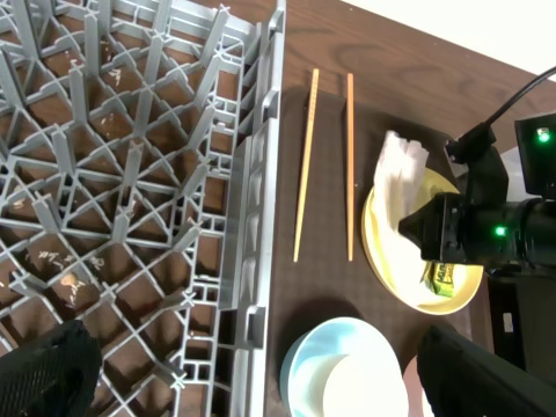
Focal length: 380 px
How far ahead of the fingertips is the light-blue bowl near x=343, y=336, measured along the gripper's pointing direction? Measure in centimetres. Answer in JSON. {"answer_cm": 19.9}
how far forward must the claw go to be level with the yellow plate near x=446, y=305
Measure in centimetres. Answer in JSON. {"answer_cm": 28.1}
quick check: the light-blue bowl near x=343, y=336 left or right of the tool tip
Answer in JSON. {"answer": "right"}
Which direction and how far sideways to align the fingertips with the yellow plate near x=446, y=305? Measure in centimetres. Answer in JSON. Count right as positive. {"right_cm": 22.8}
